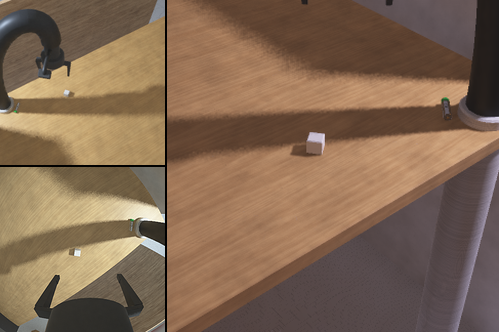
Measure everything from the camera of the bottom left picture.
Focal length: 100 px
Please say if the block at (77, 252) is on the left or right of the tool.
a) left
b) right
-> a
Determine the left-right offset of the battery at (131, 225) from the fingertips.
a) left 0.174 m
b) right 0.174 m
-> b
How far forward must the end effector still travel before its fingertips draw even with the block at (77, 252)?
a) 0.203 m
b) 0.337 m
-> a
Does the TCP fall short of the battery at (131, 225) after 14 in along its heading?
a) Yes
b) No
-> b
